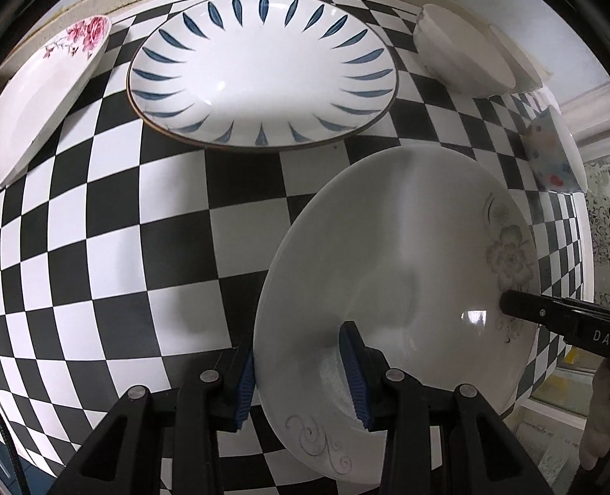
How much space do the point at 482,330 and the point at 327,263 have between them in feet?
0.41

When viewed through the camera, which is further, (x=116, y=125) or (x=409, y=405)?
(x=116, y=125)

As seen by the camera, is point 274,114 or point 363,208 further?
point 274,114

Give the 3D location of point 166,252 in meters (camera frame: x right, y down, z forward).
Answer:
(-0.077, 0.002, 0.124)

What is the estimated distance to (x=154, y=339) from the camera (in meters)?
0.12

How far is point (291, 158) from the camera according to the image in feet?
0.47

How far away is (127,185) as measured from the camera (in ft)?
0.40

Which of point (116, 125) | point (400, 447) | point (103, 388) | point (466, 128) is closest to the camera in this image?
point (400, 447)

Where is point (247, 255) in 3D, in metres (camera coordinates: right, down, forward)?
(-0.031, 0.004, 0.132)

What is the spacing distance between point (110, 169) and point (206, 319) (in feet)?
0.38

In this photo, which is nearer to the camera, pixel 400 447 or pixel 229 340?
pixel 400 447

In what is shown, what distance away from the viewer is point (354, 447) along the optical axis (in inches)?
3.84

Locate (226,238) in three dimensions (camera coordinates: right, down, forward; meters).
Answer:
(-0.043, -0.005, 0.132)

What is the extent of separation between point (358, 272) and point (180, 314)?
0.323ft

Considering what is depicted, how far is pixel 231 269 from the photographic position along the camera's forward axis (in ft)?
0.43

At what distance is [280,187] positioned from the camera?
0.459ft

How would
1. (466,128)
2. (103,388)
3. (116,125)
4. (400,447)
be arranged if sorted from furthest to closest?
(466,128) > (116,125) > (103,388) > (400,447)

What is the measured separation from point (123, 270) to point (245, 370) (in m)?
0.10

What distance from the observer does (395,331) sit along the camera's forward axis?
0.443 ft

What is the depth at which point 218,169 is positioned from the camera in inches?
5.30

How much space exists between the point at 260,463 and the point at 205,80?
266mm

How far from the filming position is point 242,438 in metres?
0.12

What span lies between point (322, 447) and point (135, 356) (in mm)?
116
